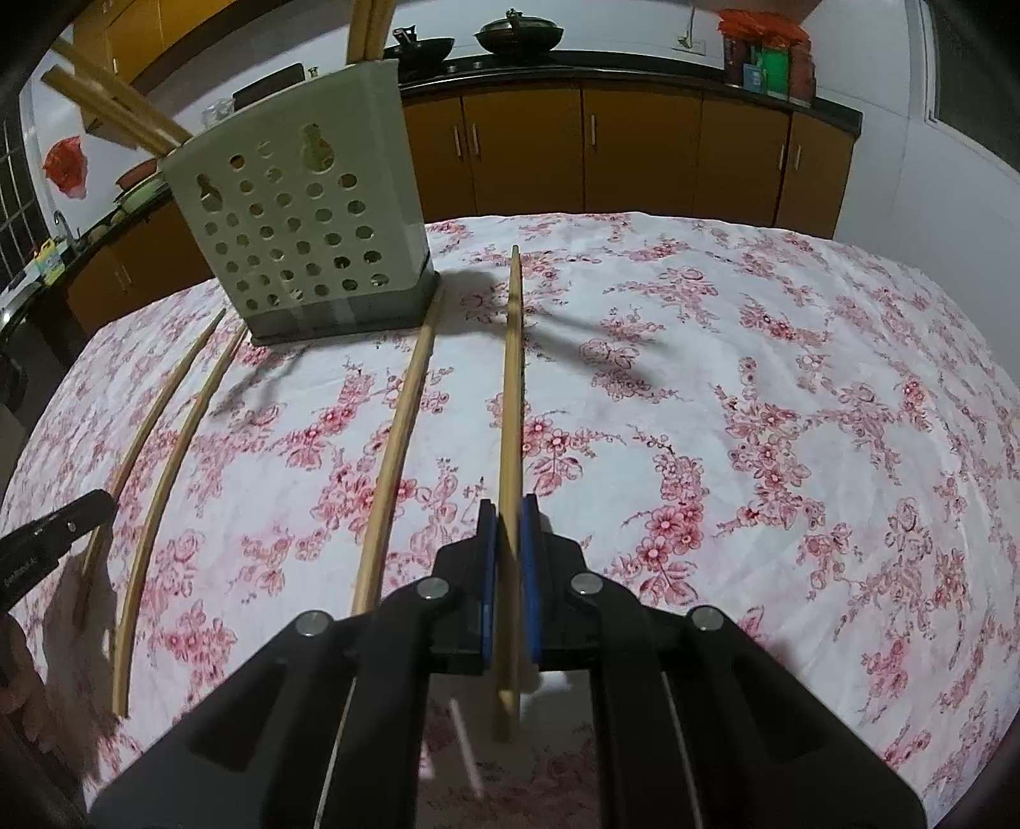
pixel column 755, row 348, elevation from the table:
0.0 cm
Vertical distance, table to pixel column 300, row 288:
3.4 cm
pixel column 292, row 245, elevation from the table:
6.2 cm
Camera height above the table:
12.4 cm
